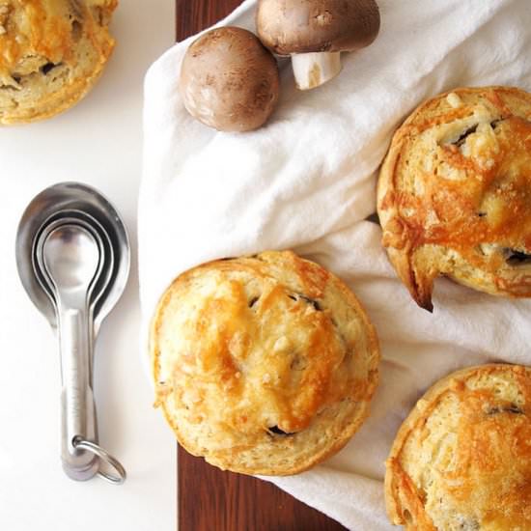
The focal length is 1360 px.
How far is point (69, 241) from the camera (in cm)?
62.5
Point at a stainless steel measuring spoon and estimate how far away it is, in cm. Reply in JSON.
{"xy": [97, 290], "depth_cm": 62.3}
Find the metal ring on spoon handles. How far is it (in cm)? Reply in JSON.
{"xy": [102, 458], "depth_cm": 61.5}
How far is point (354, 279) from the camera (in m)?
0.600
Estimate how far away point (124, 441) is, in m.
0.628
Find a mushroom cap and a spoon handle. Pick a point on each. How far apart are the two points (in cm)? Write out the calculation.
Mushroom cap: pixel (230, 80), depth ≈ 56.2 cm
Spoon handle: pixel (76, 393), depth ≈ 61.4 cm
Offset across the image ≈ 15.2 cm
Depth offset = 61.4 − 56.2 = 5.2 cm
Distance = √(offset across the image² + depth offset²) = √(15.2² + 5.2²) = 16.1 cm
